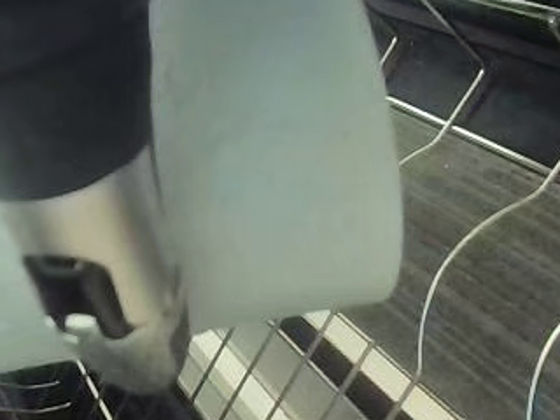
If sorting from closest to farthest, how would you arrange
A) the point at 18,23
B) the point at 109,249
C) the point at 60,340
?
the point at 18,23, the point at 109,249, the point at 60,340

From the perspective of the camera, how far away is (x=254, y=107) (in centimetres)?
8.9

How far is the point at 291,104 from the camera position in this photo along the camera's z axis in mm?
90

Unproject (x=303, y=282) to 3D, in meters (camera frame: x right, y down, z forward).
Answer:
(0.004, 0.012, 0.097)

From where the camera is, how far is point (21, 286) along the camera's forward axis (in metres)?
0.085

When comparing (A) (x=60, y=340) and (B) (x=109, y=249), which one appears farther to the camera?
(A) (x=60, y=340)

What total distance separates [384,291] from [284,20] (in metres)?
0.051

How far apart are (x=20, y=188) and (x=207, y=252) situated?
0.036 meters

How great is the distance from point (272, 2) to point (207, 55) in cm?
1.4

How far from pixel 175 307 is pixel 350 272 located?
0.033 meters

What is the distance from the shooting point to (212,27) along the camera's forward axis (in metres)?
0.086

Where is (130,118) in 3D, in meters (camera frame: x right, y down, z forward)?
(-0.019, -0.011, 0.064)

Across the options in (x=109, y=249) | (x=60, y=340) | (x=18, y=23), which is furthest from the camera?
(x=60, y=340)

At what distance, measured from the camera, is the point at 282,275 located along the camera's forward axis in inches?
3.75

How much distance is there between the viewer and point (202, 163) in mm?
87

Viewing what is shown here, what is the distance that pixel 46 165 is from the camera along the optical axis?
0.197 feet

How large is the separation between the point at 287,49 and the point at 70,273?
5.1cm

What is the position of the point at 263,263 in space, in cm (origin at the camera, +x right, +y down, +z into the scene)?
(-0.3, 0.9, 9.3)

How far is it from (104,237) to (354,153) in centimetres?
4.5

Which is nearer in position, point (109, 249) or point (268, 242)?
point (109, 249)

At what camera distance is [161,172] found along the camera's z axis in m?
0.085

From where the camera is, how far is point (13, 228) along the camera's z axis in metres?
0.066
